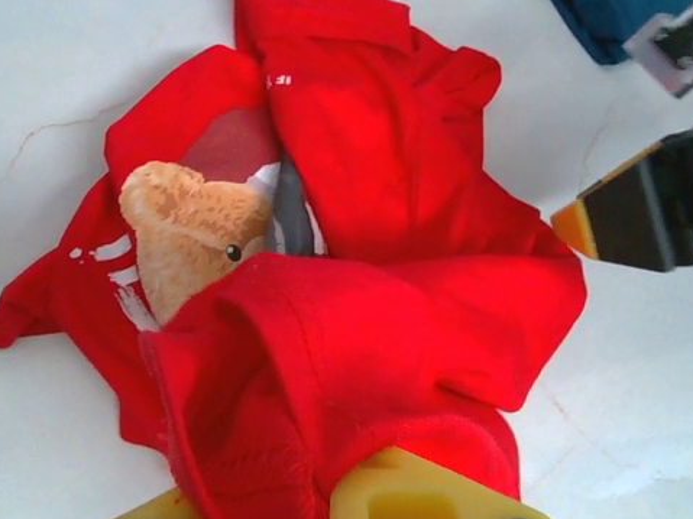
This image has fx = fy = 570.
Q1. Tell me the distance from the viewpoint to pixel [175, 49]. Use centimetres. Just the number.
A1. 39.8

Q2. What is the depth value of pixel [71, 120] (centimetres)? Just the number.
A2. 34.9

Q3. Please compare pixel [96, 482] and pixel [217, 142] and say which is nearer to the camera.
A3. pixel [96, 482]

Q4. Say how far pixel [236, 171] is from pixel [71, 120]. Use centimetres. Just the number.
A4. 11.4

